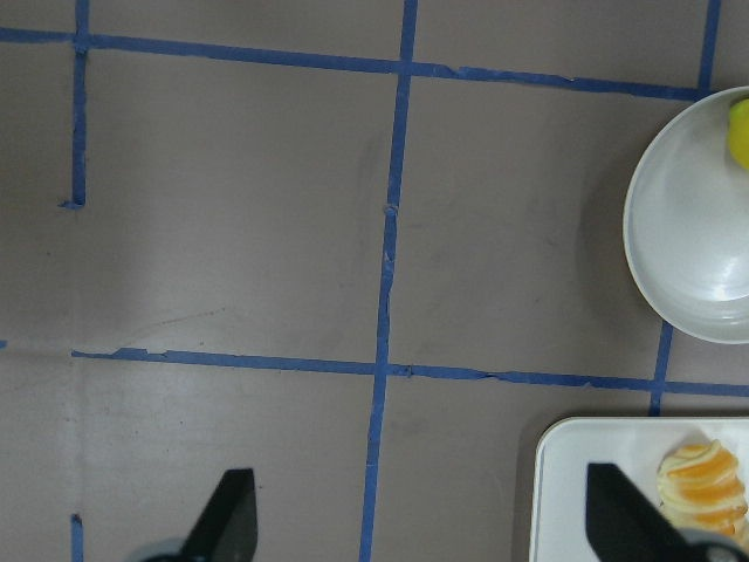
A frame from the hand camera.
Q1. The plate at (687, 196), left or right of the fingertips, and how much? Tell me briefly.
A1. 237 millimetres right.

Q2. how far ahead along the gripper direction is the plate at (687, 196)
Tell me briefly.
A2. 290 millimetres forward.

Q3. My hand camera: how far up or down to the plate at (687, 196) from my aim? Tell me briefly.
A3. 95 millimetres up in the tool frame.

